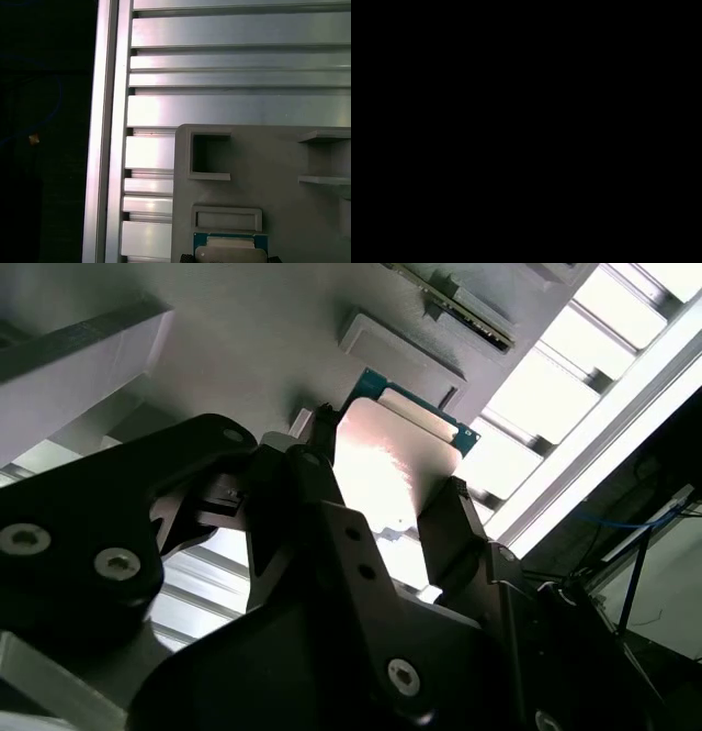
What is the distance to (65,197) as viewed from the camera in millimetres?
1028

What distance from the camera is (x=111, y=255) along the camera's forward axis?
0.226 metres

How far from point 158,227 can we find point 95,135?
4.09 inches

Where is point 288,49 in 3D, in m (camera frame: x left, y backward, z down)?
(-0.104, -0.227, -0.076)

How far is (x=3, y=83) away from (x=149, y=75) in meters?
1.179

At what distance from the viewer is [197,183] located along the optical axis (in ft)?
0.714

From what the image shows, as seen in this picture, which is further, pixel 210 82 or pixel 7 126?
pixel 7 126

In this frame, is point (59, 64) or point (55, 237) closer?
point (55, 237)

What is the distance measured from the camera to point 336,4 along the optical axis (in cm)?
22.5

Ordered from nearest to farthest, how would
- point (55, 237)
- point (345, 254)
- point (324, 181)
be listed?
1. point (324, 181)
2. point (345, 254)
3. point (55, 237)

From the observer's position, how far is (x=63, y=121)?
107.4cm

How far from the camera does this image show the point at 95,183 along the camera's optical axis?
0.233 m

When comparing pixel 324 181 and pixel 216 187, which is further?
pixel 216 187

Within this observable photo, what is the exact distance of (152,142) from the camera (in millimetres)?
233

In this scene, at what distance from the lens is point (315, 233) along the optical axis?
0.651 feet

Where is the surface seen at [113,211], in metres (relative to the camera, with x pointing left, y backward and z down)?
(0.057, -0.230, 0.074)

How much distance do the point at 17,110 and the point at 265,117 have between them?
1177 mm

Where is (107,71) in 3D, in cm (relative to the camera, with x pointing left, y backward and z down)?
(6.6, -24.6, -5.8)

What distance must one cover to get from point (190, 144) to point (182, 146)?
0.039 metres

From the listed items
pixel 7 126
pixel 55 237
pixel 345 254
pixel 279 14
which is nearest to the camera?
pixel 345 254

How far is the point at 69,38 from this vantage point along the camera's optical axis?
112.5 cm

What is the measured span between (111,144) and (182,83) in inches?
3.48

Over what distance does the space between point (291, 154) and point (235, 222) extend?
0.076 metres
